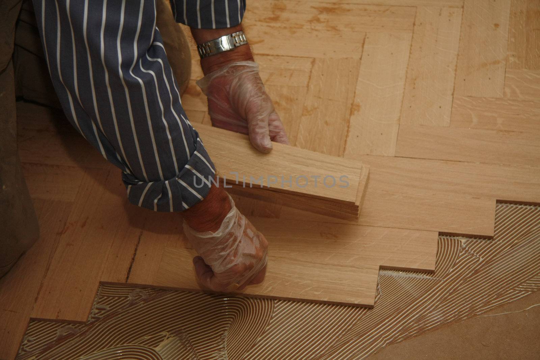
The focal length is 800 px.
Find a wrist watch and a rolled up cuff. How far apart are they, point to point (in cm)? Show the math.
Wrist watch: pixel (222, 44), depth ~ 115.9 cm
Rolled up cuff: pixel (175, 187), depth ~ 100.0 cm
Offset across the image ~ 21.0 cm
Depth offset = 115.9 - 100.0 = 15.9 cm
Distance = sqrt(offset across the image**2 + depth offset**2) = sqrt(21.0**2 + 15.9**2) = 26.3 cm
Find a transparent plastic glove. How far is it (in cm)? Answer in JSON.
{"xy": [229, 253], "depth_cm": 107.2}
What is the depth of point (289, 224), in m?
1.16
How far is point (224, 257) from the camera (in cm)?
107.3
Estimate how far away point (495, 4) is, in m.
1.34
